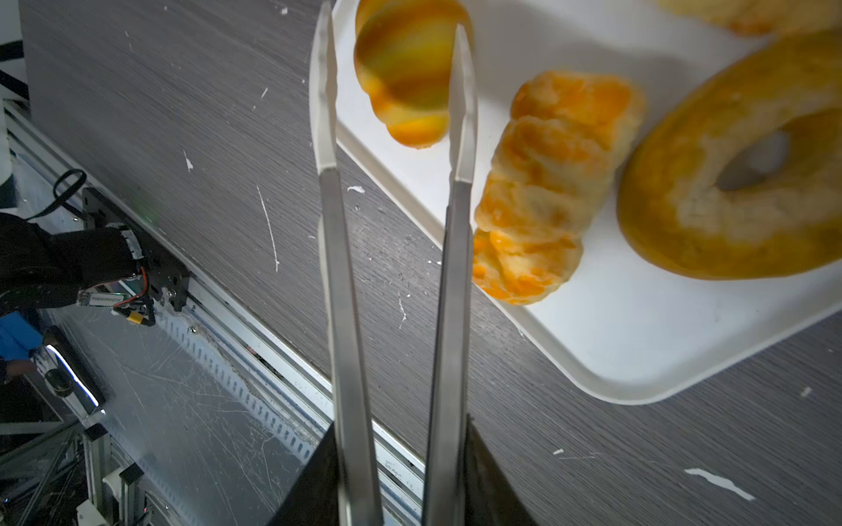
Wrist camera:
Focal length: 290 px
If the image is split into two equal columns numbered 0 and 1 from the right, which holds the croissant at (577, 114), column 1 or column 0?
Column 0.
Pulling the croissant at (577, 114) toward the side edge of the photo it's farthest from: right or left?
Left.
